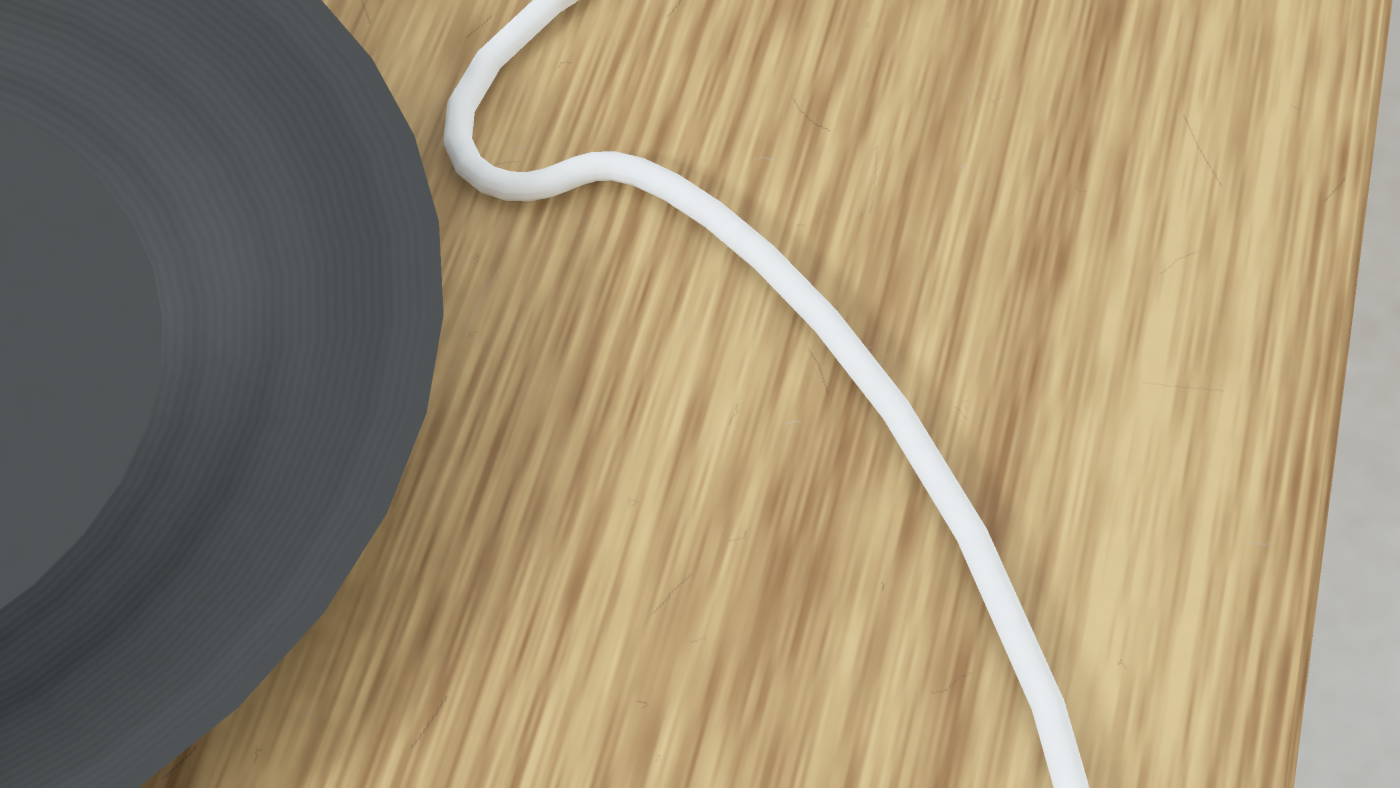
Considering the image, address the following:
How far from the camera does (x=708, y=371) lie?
0.499 meters

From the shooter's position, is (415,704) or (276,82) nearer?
(415,704)

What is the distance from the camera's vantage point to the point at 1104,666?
1.517 ft

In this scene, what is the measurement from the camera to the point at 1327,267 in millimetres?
516

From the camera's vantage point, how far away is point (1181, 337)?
50.5 centimetres

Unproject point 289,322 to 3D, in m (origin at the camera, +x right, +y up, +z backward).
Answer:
(-0.076, 0.013, -0.489)

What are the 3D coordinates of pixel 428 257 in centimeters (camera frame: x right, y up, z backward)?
(-5.0, 2.5, -48.7)

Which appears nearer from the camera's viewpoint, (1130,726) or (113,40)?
(1130,726)

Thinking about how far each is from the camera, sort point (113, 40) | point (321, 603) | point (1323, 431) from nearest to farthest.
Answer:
point (321, 603)
point (1323, 431)
point (113, 40)

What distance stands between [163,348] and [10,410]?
1.18 inches

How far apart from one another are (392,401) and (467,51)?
106 mm

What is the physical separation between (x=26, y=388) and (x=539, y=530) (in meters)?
0.099

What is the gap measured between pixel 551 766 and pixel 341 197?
12.0 cm

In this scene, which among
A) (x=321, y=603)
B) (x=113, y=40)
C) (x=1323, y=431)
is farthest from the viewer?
(x=113, y=40)

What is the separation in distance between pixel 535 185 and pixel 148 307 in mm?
78

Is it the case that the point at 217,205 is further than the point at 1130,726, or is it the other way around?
the point at 217,205

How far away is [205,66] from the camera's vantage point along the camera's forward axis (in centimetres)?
52.4

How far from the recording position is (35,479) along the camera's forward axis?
477mm

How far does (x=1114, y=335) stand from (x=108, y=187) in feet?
0.646

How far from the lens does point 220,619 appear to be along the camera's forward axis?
44.6 cm

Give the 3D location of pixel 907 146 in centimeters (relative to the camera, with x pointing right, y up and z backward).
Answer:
(4.2, 5.0, -53.3)

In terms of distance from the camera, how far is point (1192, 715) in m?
0.457

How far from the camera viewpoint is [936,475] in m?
0.479
